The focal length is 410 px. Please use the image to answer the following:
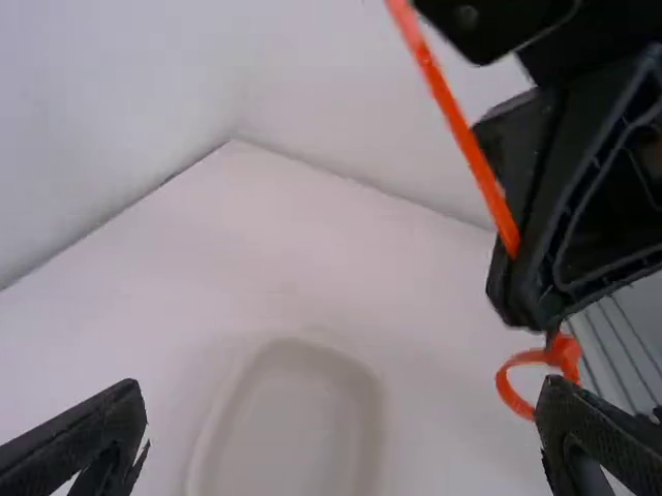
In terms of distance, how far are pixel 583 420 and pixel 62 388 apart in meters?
0.39

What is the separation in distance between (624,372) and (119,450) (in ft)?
2.04

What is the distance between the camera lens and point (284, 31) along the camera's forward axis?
75.1cm

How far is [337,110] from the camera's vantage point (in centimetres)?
81.0

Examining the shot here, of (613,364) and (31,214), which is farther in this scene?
(613,364)

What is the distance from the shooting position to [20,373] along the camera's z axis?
0.33 meters

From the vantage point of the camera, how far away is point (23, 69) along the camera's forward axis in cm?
35.7

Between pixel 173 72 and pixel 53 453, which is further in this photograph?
pixel 173 72

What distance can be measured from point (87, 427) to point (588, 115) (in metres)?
0.15

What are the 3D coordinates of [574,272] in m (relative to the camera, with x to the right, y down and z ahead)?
(0.071, 0.006, 0.121)

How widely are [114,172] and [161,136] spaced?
111 millimetres

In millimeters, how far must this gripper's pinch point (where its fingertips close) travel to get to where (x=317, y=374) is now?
323

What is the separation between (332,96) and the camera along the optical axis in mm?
798

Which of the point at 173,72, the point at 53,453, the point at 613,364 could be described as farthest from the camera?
the point at 173,72

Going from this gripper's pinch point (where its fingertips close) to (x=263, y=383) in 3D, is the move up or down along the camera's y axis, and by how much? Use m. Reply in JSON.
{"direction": "down", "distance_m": 0.091}

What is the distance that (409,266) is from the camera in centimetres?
65.7

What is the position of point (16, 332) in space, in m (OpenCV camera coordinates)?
(-0.292, 0.072, 0.360)

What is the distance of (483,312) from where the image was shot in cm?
61.1

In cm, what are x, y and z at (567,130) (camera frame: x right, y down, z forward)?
(7.0, -3.7, 12.3)

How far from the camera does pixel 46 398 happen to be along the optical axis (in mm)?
322

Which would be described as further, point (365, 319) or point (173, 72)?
point (173, 72)

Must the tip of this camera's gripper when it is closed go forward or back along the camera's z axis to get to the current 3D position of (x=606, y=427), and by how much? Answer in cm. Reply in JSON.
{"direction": "back", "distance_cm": 2.5}

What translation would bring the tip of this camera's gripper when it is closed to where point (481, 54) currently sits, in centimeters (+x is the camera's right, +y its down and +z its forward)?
(5.3, -10.9, 5.7)

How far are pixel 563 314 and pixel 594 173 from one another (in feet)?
0.14

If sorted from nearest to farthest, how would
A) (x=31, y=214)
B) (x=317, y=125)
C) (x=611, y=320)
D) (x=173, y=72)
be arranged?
1. (x=31, y=214)
2. (x=173, y=72)
3. (x=611, y=320)
4. (x=317, y=125)

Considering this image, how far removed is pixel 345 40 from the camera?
740mm

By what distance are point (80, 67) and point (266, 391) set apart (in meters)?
0.38
